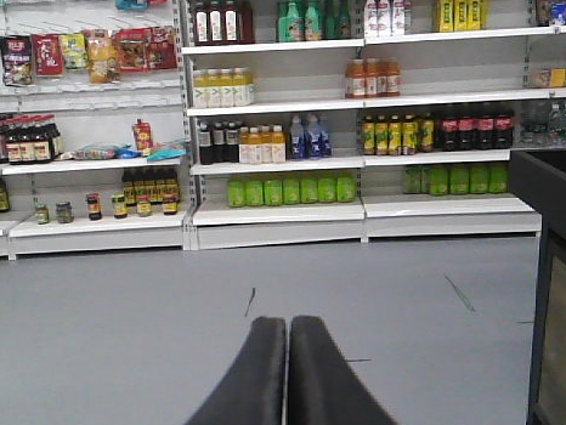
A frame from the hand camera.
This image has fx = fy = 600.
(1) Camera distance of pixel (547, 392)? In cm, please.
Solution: 143.5 centimetres
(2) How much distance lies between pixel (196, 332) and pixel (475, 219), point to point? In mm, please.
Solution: 1592 millimetres
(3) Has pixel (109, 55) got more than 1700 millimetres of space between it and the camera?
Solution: yes
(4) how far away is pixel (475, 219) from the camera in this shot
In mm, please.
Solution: 3050 millimetres
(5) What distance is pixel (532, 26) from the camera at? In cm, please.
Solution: 311.8 centimetres
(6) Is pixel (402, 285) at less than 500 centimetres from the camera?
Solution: yes
